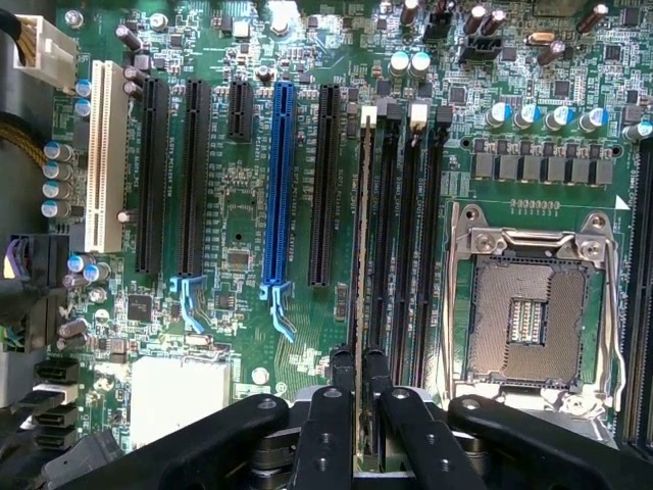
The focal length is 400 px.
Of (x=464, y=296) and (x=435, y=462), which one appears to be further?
(x=464, y=296)

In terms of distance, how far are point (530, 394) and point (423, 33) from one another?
0.563ft

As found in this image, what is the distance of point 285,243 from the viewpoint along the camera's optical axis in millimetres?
185

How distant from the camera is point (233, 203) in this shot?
19.0 cm

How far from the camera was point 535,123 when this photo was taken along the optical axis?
18.0 cm

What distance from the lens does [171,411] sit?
0.611 ft

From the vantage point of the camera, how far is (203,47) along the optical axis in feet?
0.62

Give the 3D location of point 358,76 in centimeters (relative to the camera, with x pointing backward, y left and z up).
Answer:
(-18.5, -1.5, 8.0)

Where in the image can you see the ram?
(362, 235)

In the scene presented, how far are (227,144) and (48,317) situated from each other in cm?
11.6

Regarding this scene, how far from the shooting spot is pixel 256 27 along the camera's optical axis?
187mm

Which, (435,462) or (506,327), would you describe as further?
(506,327)

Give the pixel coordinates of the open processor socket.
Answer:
[531,317]

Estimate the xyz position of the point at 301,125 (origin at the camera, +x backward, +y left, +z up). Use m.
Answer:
(-0.187, 0.011, 0.058)

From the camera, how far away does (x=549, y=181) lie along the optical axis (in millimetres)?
176

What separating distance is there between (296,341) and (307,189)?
0.07m

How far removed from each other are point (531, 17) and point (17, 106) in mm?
237

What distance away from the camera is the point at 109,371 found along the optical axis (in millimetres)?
197
